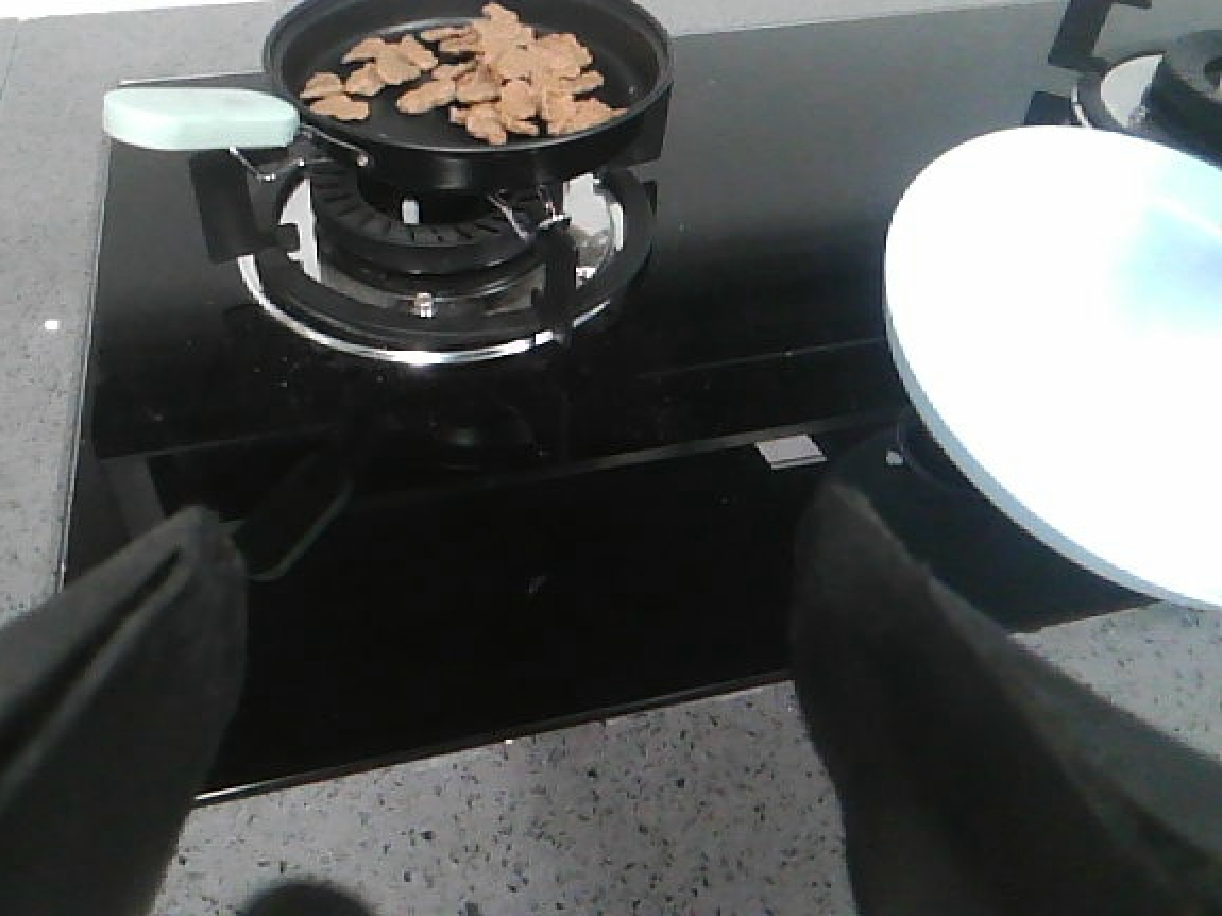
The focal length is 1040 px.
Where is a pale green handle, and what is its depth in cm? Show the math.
Location: (147, 117)
Opposite edges: (103, 119), (296, 119)
Size in pixels = 296 − 103 = 193 px
Real size ≈ 6.3 cm
Distance from the camera = focal length × real size / size in pixels = 1040 × 6.3 / 193 = 33.9 cm
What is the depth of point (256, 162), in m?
0.409
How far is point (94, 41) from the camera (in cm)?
61.0
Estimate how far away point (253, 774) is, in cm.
28.9
